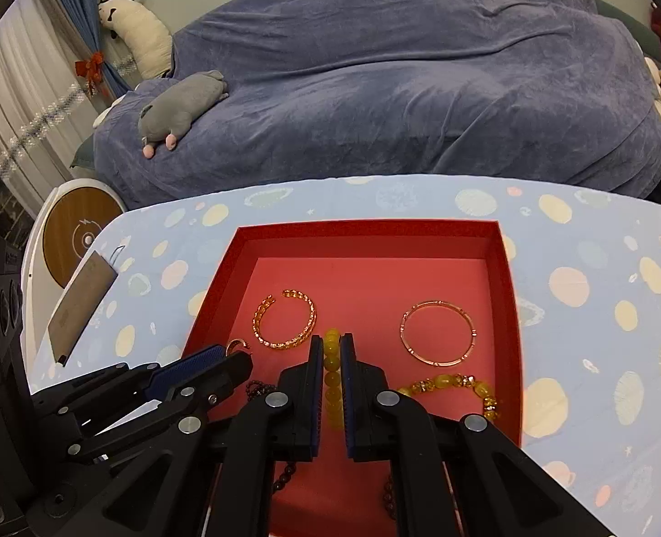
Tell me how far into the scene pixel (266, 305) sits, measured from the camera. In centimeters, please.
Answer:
It's 26.5 cm away.
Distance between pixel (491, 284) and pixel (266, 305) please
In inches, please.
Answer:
I get 8.1 in.
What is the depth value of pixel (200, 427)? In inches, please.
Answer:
Approximately 2.4 in.
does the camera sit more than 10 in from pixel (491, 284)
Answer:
No
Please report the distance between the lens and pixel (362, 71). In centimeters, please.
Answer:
Pixel (362, 71) sits about 75.2 cm away.
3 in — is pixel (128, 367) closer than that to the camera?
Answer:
No
